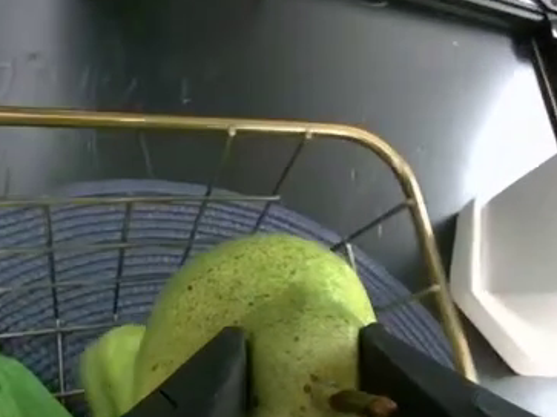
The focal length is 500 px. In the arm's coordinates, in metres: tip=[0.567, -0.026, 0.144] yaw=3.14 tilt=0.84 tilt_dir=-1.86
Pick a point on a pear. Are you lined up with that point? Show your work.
Pear: at (261, 356)
Spot straight below the gripper: (312, 353)
Gap right in the picture ≈ -0.014 m
Gap up in the picture ≈ -0.003 m
Picture right, in the arm's axes = (cos(yaw), sin(yaw)) = (cos(3.14), sin(3.14)) = (-1.000, 0.002)
Picture up, in the arm's axes = (-sin(yaw), cos(yaw)) = (-0.002, -1.000)
Move = gap right * picture right + gap up * picture up = -0.014 * (-1.000, 0.002) + (-0.003) * (-0.002, -1.000) = (0.014, 0.003) m
New position = tip + move = (0.567, -0.026) + (0.014, 0.003) = (0.581, -0.023) m
Length of the move = sqrt(0.014^2 + 0.003^2) = 0.014 m
Lined up (within 0.02 m)? 0.014 < 0.02, so yes
